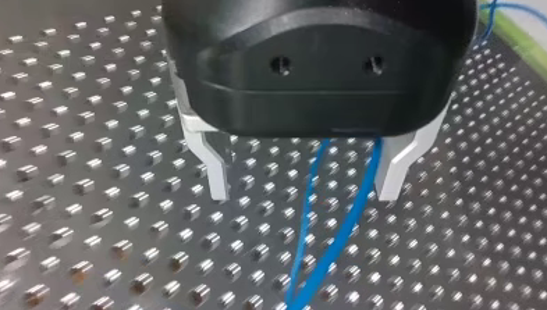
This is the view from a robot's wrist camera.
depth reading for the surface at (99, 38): 28 centimetres.
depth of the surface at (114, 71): 27 centimetres.
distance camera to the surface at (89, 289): 19 centimetres.
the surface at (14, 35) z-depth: 26 centimetres.
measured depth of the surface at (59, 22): 28 centimetres.
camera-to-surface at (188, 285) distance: 21 centimetres.
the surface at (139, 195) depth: 23 centimetres.
